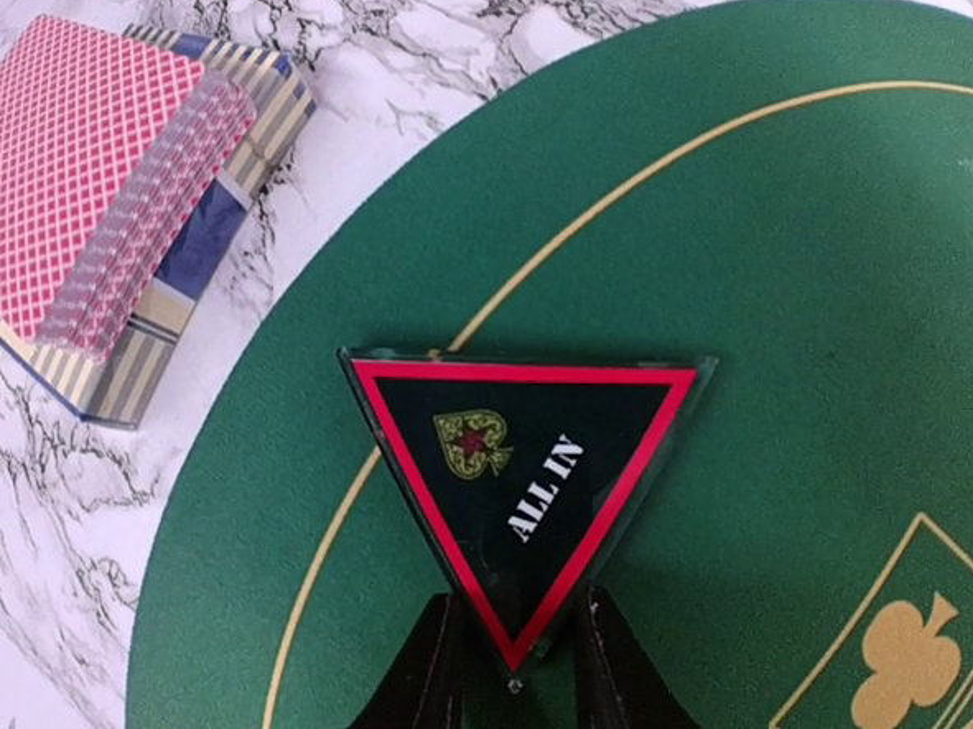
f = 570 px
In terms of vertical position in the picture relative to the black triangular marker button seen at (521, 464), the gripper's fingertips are further down.
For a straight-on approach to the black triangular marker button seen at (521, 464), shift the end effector 0 centimetres right and 3 centimetres up.
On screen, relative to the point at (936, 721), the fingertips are higher.
